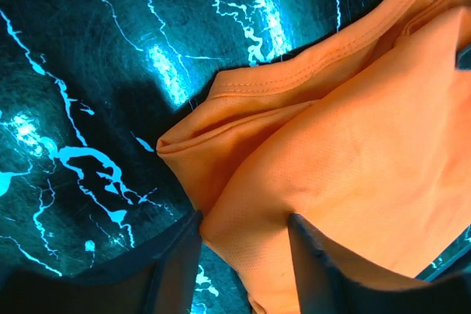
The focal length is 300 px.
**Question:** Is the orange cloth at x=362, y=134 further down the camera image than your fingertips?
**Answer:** No

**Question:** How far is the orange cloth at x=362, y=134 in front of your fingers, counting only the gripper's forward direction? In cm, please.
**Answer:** 4.0 centimetres

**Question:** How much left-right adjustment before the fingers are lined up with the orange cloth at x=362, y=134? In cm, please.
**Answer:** Right: 6.1 centimetres

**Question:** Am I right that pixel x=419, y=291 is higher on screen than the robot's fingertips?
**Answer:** No

